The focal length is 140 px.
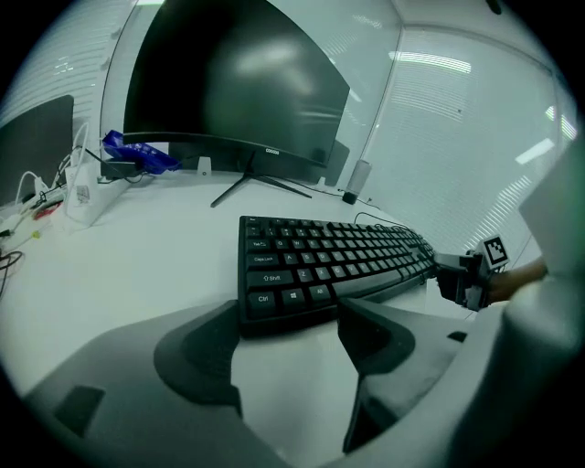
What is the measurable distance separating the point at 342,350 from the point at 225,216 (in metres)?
0.247

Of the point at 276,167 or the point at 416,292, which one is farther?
the point at 276,167

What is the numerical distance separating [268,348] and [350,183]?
2.137ft

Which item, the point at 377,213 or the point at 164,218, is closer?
the point at 164,218

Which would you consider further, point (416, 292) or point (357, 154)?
point (357, 154)

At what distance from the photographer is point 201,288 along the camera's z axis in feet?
0.370

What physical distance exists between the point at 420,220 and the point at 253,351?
0.961 m

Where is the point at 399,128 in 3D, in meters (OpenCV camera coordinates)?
(0.675, -0.664, 0.610)

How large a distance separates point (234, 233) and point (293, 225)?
106 millimetres

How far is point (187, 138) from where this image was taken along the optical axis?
0.174 metres

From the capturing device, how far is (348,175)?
0.887m

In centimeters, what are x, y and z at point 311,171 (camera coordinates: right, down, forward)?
(8.8, -29.3, 61.2)

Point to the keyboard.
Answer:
(329, 260)

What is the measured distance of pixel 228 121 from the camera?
20.6 cm

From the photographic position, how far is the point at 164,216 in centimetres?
17.1

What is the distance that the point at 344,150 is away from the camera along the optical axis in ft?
2.136

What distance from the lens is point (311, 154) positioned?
433 mm

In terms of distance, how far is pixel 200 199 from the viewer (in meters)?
0.243
